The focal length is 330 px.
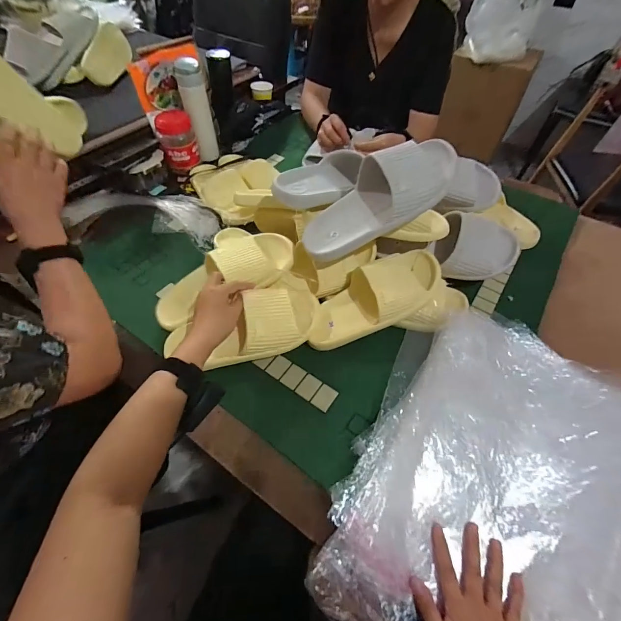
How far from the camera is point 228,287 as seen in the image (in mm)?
484

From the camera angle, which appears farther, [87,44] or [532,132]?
[532,132]

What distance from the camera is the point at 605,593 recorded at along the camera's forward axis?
0.362 meters

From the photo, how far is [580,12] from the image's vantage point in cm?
156.7

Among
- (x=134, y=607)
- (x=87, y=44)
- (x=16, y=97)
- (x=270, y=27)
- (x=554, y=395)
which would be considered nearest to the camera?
(x=554, y=395)

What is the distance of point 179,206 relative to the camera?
77.2 cm

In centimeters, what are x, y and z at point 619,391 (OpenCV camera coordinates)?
(43.4, 11.4, 46.4)

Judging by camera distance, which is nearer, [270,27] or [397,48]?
[397,48]

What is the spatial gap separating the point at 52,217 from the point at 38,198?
2.8cm

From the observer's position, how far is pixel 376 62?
36.71 inches

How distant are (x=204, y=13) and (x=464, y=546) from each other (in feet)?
5.875

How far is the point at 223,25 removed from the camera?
127.0 cm

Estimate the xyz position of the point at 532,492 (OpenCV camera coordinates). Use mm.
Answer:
(290, 238, 431)

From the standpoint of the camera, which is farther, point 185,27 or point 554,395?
point 185,27

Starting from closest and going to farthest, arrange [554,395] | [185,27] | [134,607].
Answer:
[554,395]
[134,607]
[185,27]

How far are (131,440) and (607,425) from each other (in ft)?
1.953

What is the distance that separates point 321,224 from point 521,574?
523 millimetres

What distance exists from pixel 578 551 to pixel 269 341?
1.528 ft

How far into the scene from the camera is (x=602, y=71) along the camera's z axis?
1.430m

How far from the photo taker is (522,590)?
1.244ft

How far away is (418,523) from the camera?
406 mm

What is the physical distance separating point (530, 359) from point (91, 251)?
0.828 m

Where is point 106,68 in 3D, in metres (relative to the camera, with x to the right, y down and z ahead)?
(-0.575, -0.681, 0.930)
